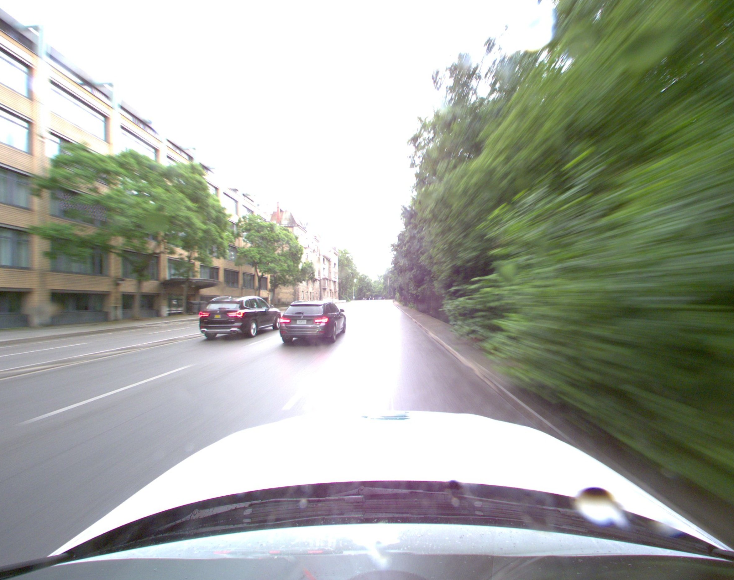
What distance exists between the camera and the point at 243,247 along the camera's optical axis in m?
47.0

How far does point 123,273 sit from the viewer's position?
31.4 meters

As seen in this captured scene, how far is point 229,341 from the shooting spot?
35.6ft

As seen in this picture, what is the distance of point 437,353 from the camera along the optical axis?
26.4 feet

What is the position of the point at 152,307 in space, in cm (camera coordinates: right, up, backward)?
(-2376, -194, -3501)

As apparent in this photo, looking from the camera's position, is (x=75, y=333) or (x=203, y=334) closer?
(x=203, y=334)

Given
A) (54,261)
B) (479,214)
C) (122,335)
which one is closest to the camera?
(479,214)

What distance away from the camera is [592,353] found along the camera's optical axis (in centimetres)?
233

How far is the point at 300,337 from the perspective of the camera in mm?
8994

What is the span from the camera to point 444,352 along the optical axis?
8.12m

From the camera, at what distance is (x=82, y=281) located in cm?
2670

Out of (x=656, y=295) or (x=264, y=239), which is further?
(x=264, y=239)

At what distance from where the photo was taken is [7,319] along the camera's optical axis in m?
21.8

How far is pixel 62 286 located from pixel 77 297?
5504 mm

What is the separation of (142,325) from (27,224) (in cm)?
1078

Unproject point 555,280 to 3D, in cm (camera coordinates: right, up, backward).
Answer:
(192, 10, -299)

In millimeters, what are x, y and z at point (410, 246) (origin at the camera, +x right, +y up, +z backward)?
(2991, 2836, -20332)

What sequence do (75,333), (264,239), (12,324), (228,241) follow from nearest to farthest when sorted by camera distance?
(75,333)
(12,324)
(228,241)
(264,239)

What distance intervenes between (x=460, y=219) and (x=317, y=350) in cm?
539

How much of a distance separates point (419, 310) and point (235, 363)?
20.7 metres

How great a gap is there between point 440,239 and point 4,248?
30198mm

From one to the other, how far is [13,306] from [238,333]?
23543 mm
